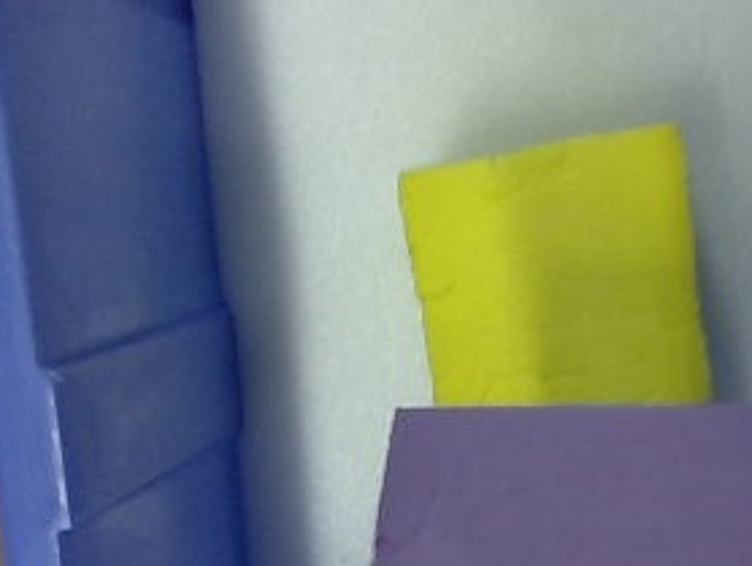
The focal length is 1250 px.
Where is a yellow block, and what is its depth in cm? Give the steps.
Position in the image: (555, 250)
Opposite edges: (419, 291), (693, 262)
Apparent size = sqrt((693 - 419)**2 + (291 - 262)**2) = 276 px
True size ~ 5.8 cm
Depth = focal length * true size / apparent size = 1250 * 5.8 / 276 = 26.3 cm
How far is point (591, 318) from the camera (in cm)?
25.8
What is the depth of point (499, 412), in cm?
17.4
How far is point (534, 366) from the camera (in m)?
0.26
